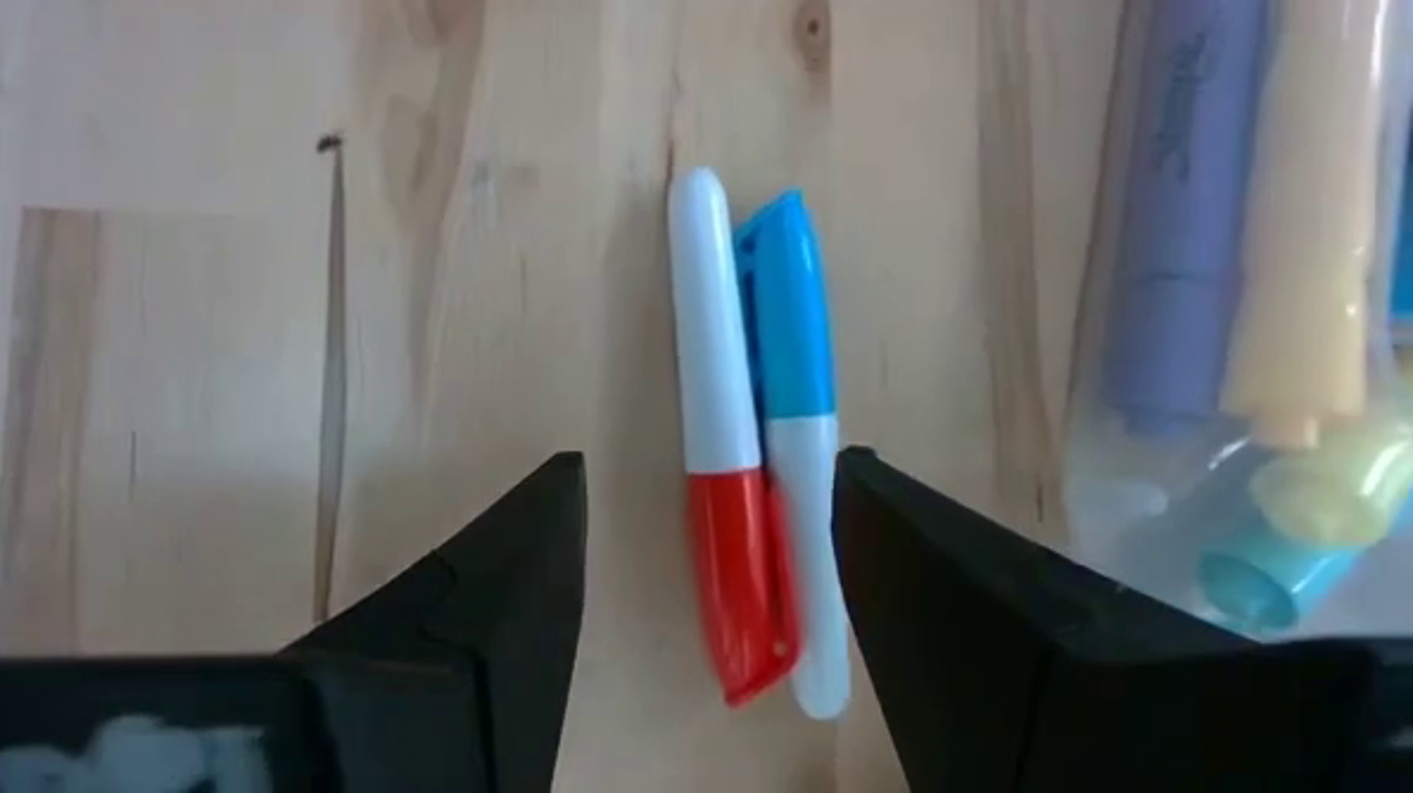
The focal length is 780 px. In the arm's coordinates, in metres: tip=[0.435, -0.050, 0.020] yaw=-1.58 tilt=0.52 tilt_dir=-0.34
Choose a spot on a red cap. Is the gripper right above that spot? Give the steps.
Red cap: at (713, 509)
Where the gripper would land: (694, 492)
Error right in the picture ≈ 0.003 m
Error up in the picture ≈ -0.002 m
Picture right, in the arm's axes = (cos(yaw), sin(yaw)) = (cos(-1.58), sin(-1.58)) = (-0.009, -1.000)
Picture up, in the arm's axes = (-sin(yaw), cos(yaw)) = (1.000, -0.009)
Move = error right * picture right + error up * picture up = 0.003 * (-0.009, -1.000) + (-0.002) * (1.000, -0.009) = (-0.002, -0.003) m
Goal = tip + move = (0.435, -0.050) + (-0.002, -0.003) = (0.433, -0.053) m
Distance to move = sqrt((-0.002)^2 + (-0.003)^2) = 0.004 m
Lined up (within 0.02 m)? 0.004 < 0.02, so yes
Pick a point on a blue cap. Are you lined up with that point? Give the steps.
Blue cap: at (789, 390)
Where the gripper would land: (694, 492)
Error right in the picture ≈ 0.016 m
Error up in the picture ≈ 0.017 m
Picture right, in the arm's axes = (cos(yaw), sin(yaw)) = (cos(-1.58), sin(-1.58)) = (-0.009, -1.000)
Picture up, in the arm's axes = (-sin(yaw), cos(yaw)) = (1.000, -0.009)
Move = error right * picture right + error up * picture up = 0.016 * (-0.009, -1.000) + 0.017 * (1.000, -0.009) = (0.017, -0.016) m
Goal = tip + move = (0.435, -0.050) + (0.017, -0.016) = (0.452, -0.066) m
Distance to move = sqrt(0.017^2 + (-0.016)^2) = 0.023 m
Lined up (within 0.02 m)? 0.023 >= 0.02, so no
